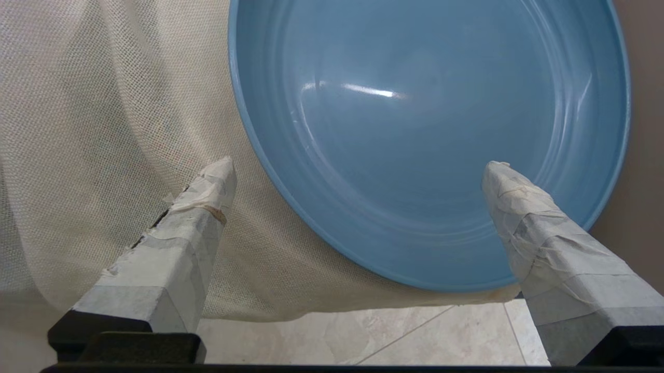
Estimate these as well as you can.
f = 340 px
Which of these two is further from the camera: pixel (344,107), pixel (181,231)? Pixel (344,107), by depth.
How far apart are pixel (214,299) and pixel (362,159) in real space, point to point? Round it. 0.09 m
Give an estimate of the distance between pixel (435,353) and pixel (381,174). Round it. approx 0.68 m
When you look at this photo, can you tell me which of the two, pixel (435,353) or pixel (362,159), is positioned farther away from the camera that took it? Farther: pixel (435,353)
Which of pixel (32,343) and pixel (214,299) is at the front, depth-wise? Pretty sure it's pixel (214,299).
